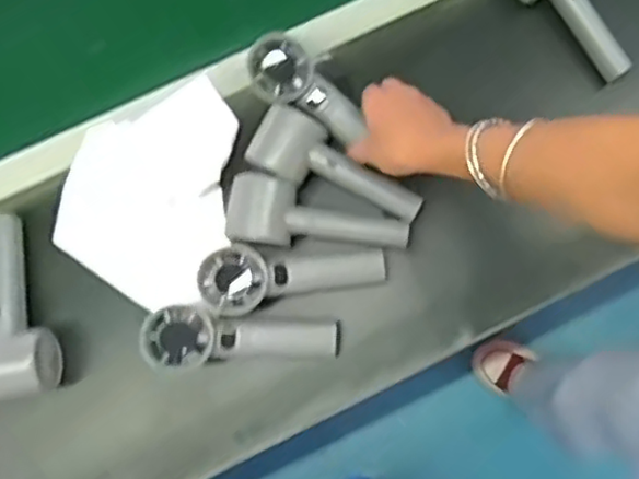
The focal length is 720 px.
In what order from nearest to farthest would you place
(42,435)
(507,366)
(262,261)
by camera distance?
1. (262,261)
2. (42,435)
3. (507,366)

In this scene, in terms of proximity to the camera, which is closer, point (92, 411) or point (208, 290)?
point (208, 290)

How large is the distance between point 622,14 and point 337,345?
47.5 centimetres

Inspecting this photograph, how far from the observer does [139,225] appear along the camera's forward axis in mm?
684

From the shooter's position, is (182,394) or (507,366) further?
(507,366)

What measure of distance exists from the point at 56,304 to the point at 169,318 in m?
0.139

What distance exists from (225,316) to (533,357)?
2.794 ft

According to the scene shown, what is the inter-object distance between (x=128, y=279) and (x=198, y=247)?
0.070m

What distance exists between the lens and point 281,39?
64.1 centimetres

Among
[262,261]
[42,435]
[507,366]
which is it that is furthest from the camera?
[507,366]

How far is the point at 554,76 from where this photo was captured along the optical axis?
679 millimetres

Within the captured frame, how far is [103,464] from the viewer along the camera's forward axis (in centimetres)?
70.3

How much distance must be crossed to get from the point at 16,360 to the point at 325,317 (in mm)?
253

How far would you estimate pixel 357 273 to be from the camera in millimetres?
651

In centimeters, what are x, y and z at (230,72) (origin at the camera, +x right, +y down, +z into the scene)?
(-8.1, -15.6, 69.6)

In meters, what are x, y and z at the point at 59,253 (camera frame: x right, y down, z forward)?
(-0.229, 0.012, 0.700)

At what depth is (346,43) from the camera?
0.714 meters

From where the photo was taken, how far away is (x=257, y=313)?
650mm

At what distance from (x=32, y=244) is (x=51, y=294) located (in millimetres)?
48

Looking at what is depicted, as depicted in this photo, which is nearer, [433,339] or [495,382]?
[433,339]

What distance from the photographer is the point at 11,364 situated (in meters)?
0.646

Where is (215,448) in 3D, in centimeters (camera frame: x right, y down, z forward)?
(-9.4, 19.4, 70.1)

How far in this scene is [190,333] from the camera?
632mm
